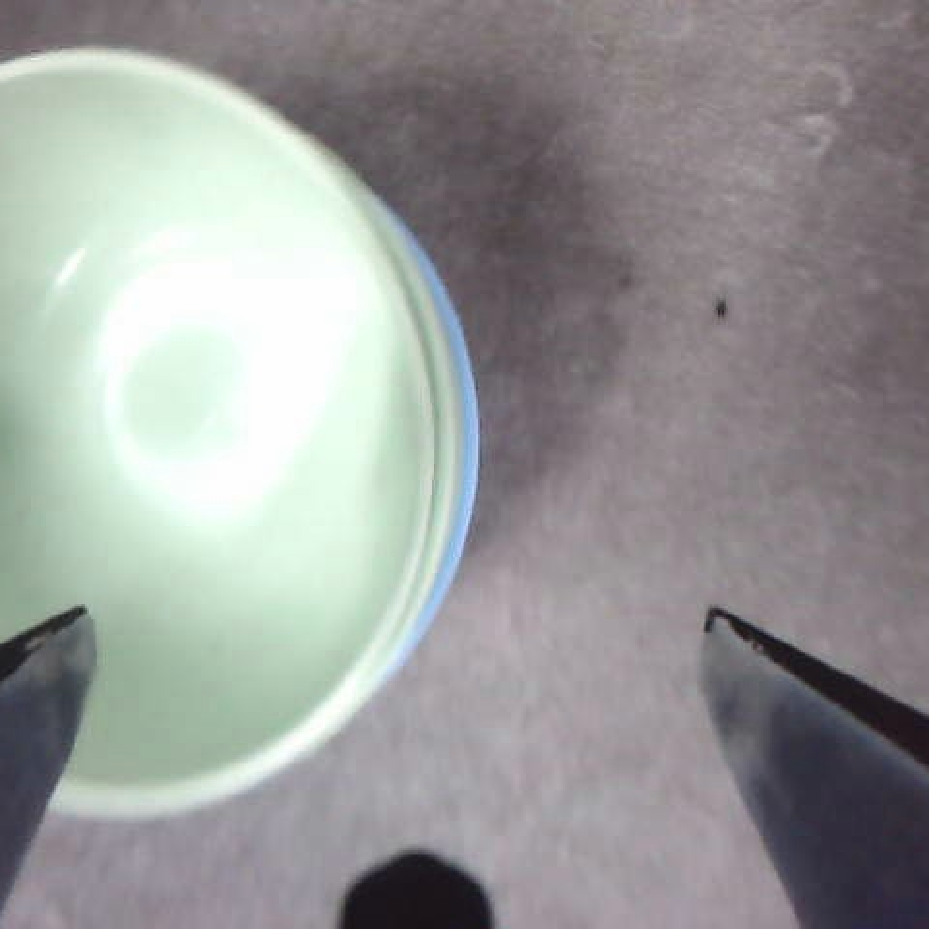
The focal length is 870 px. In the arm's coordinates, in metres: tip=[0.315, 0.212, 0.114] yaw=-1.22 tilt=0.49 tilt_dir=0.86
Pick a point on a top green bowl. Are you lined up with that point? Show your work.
Top green bowl: pixel (119, 407)
Spot straight below the gripper: (446, 606)
Gap right in the image ≈ -0.099 m
Gap up in the image ≈ 0.045 m
Image right, in the arm's axes = (cos(yaw), sin(yaw)) = (cos(-1.22), sin(-1.22)) = (0.344, -0.939)
Image up, in the arm's axes = (-sin(yaw), cos(yaw)) = (0.939, 0.344)
Move = gap right × image right + gap up × image up = -0.099 × (0.344, -0.939) + 0.045 × (0.939, 0.344) = (0.008, 0.108) m
Target = tip + move = (0.315, 0.212) + (0.008, 0.108) = (0.323, 0.320) m
Distance to move = √(0.008² + 0.108²) = 0.108 m
Lined up (within 0.02 m)? 0.108 ≥ 0.02, so no
